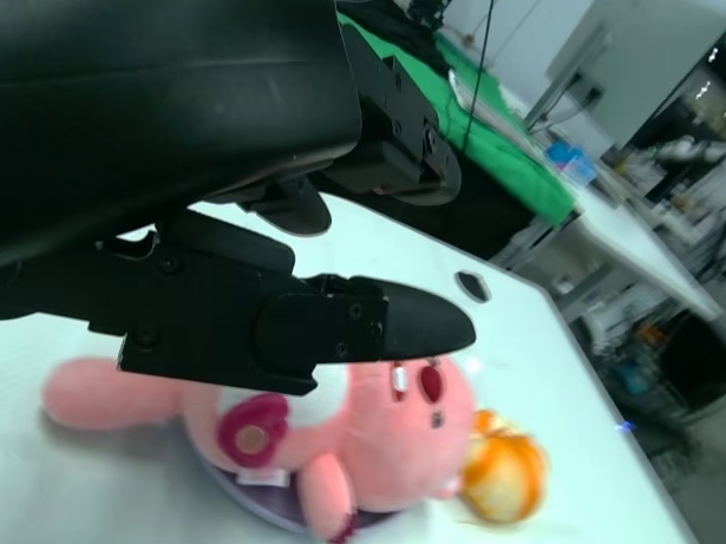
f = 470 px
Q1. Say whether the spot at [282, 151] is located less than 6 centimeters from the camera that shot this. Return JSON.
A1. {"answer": false}

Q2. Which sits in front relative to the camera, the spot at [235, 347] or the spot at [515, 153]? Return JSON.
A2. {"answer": "spot at [235, 347]"}

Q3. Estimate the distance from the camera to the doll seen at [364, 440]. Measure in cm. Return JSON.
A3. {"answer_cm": 26.4}

